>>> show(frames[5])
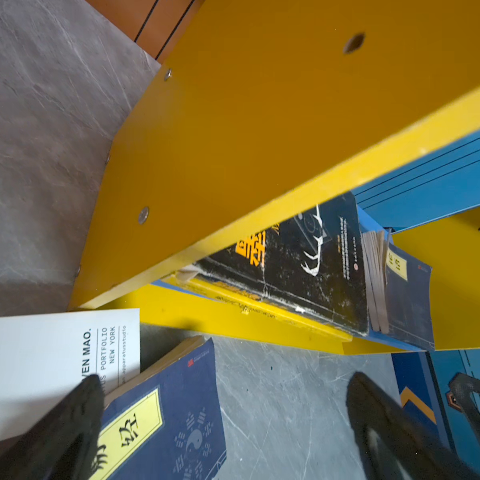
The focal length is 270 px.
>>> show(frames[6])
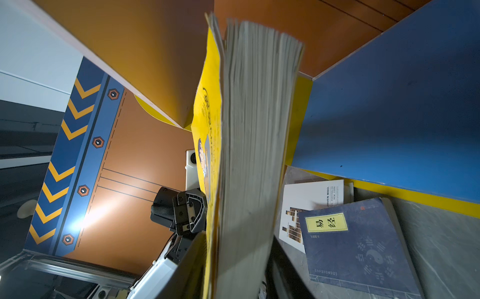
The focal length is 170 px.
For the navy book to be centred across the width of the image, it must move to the left.
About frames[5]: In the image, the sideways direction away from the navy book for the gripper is right.
